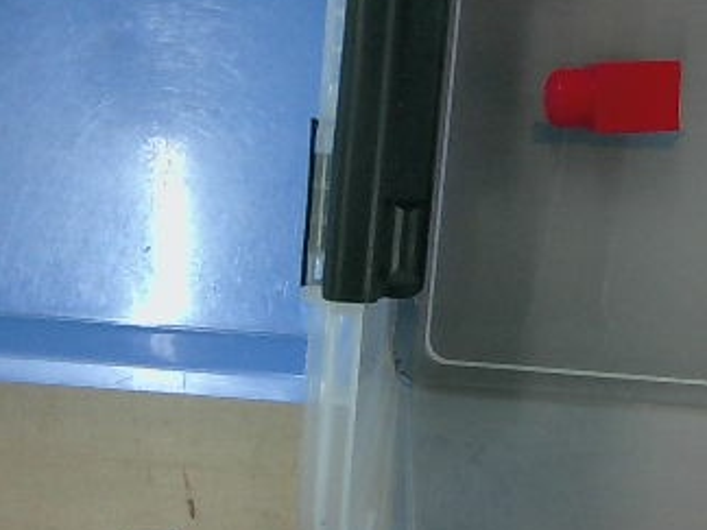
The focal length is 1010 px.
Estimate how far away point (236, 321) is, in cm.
48.3
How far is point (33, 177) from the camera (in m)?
0.47
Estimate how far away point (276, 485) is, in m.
0.49
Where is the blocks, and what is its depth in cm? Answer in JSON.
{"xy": [616, 99], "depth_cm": 44.0}
